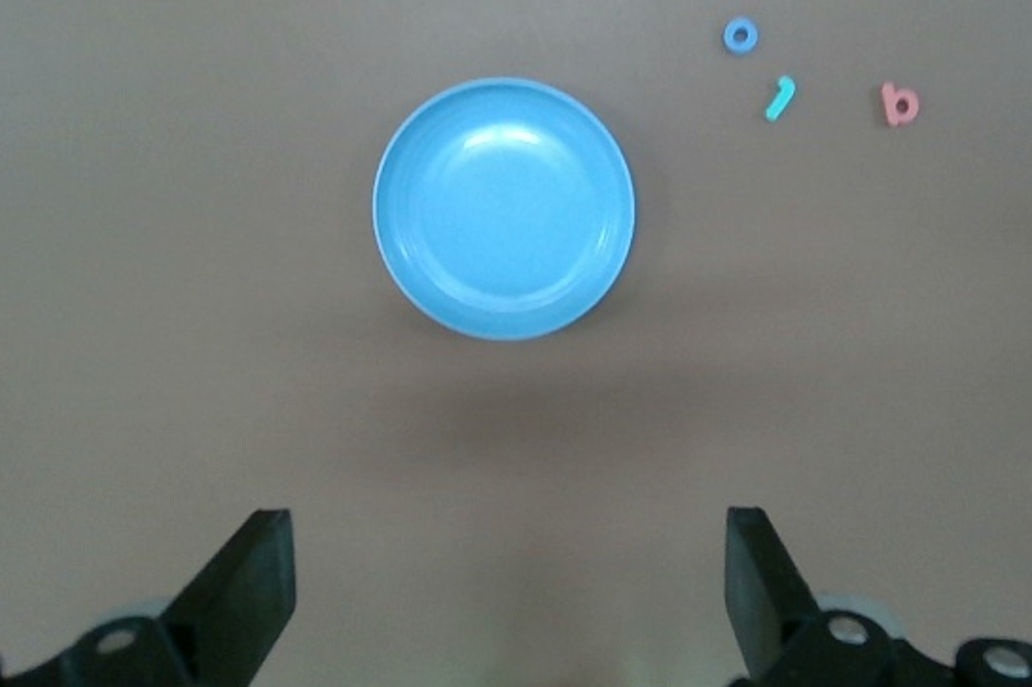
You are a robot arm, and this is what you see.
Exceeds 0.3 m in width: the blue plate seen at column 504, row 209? no
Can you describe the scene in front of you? I'm looking down at a plain grey-brown surface with a round, shiny blue plate on it. Some small colourful pieces shaped like letters or numbers lie off to the upper right. The dark fingers of my gripper show at the bottom corners.
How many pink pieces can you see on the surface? I can see one pink piece.
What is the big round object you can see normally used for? It's normally used for serving or eating food.
